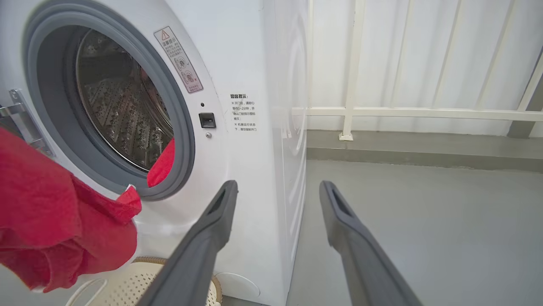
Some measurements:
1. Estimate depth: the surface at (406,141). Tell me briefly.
Close to 1.101 meters.
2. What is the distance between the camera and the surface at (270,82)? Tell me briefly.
0.239 meters from the camera.
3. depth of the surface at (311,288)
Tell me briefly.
Depth: 0.546 meters.
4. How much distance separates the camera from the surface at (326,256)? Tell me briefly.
The surface at (326,256) sits about 0.624 meters away.
